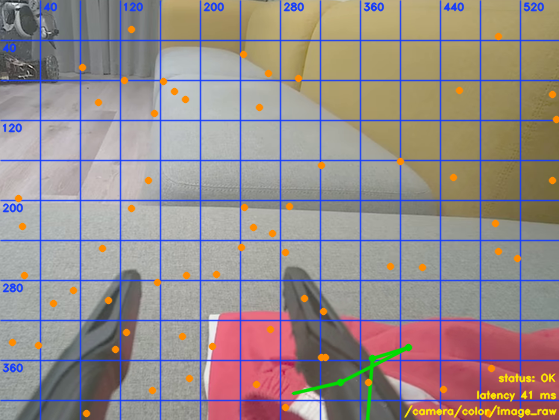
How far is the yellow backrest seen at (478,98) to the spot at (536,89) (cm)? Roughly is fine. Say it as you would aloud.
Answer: Ten centimetres.
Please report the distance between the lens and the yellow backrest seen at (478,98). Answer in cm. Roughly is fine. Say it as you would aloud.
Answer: Seventy-seven centimetres.
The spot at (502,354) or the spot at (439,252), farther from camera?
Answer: The spot at (439,252).
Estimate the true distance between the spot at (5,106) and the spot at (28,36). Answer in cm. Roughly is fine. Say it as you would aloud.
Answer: One hundred six centimetres.
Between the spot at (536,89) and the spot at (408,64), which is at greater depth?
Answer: The spot at (408,64).
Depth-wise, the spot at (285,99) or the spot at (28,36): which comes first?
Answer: The spot at (285,99).
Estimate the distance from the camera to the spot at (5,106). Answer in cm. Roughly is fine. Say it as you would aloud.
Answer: Two hundred five centimetres.
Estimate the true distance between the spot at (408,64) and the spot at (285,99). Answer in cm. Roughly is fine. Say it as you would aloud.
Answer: Thirty-eight centimetres.
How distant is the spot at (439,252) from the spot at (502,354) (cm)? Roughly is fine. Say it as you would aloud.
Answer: Nineteen centimetres.
